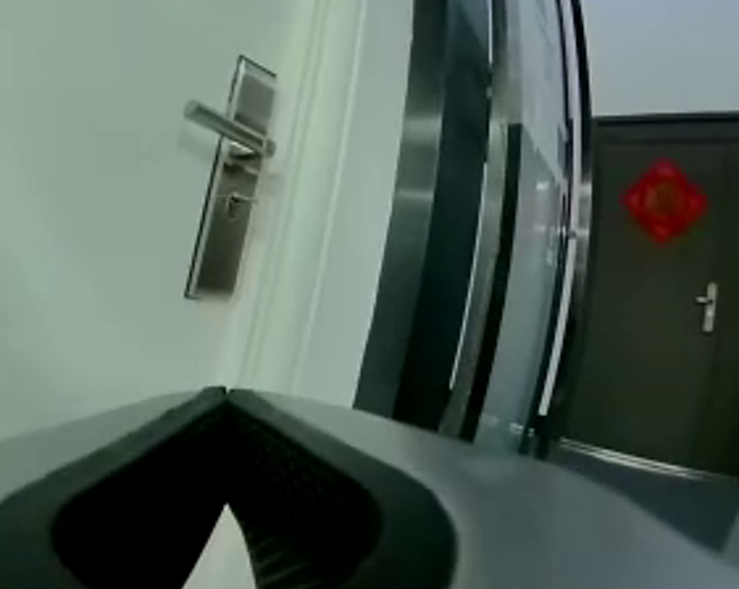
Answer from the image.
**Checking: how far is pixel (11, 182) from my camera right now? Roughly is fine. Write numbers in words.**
two hundred fifty-seven millimetres

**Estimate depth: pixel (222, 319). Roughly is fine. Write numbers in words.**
five hundred nine millimetres

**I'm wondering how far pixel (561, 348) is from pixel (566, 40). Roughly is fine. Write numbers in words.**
one thousand ninety-eight millimetres

